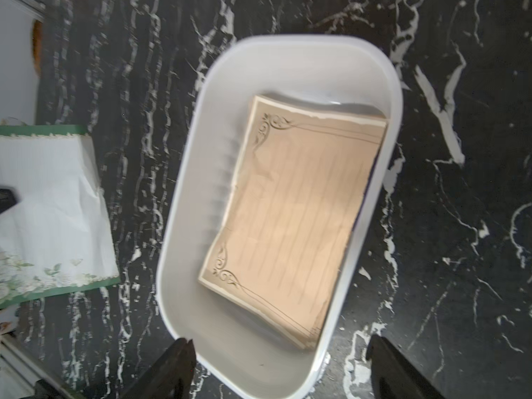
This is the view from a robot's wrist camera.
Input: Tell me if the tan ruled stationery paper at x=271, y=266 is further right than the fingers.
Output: no
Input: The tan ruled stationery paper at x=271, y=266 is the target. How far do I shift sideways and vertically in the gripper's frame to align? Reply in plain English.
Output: The in-plane displacement from the gripper axis to the tan ruled stationery paper at x=271, y=266 amounts to 0.4 in left and 2.1 in down.
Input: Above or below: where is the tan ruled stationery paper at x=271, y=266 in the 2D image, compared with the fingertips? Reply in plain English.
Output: The tan ruled stationery paper at x=271, y=266 appears above the fingertips in the 2D image.
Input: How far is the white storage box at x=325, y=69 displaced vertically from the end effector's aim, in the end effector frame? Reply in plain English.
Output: To line the gripper up with the white storage box at x=325, y=69 in its own frame, it must move 3.9 in up.
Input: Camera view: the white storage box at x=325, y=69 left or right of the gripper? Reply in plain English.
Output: The white storage box at x=325, y=69 lies to the gripper's right.
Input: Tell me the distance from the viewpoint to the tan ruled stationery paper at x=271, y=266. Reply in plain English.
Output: As far as I can tell, the tan ruled stationery paper at x=271, y=266 is 8.9 in from the camera.
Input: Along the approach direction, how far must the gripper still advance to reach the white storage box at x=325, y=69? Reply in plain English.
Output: Projected onto the approach axis, the distance from the fingertips to the white storage box at x=325, y=69 comes to 6.2 in.
